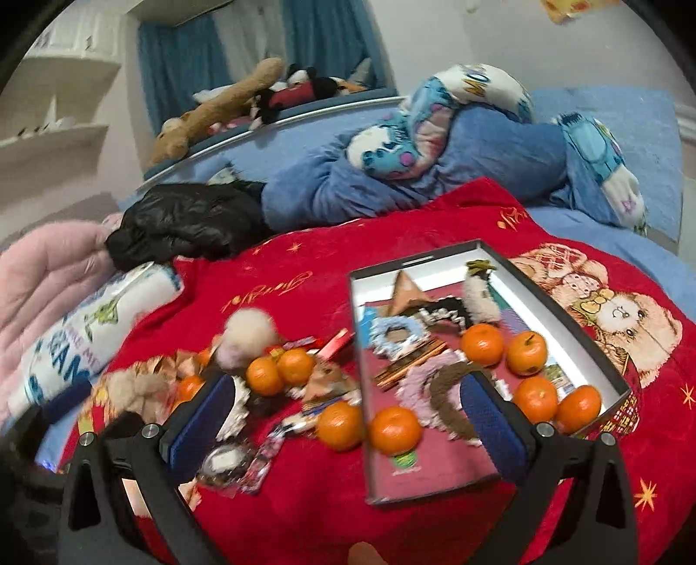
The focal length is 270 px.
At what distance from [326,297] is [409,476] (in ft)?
1.012

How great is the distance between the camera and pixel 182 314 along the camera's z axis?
1.672ft

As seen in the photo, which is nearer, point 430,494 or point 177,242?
point 430,494

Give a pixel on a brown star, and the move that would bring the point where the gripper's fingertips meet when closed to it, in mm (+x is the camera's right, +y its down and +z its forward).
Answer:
[407,291], offset (69, -41, 177)

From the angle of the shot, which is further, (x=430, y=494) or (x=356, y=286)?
(x=356, y=286)

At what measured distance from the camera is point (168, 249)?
0.701m

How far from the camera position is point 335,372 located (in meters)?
0.227

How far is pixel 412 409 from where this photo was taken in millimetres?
196

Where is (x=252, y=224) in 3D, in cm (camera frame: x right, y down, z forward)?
(-30.1, -22.7, 80.1)

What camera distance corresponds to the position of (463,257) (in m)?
0.376

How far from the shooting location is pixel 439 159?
61.9 centimetres

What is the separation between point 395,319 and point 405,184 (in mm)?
523

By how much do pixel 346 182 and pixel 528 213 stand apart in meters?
0.471

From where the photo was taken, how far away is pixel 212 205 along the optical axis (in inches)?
30.06

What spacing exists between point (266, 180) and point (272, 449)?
1.264 m

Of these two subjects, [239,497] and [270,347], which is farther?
[270,347]

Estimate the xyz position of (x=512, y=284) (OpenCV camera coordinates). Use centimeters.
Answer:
(21.0, -1.3, 29.3)

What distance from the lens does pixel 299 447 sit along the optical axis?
0.204 m

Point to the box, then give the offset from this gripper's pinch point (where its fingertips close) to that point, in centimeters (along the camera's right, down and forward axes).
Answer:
(562, 316), offset (21.2, -1.5, 7.2)
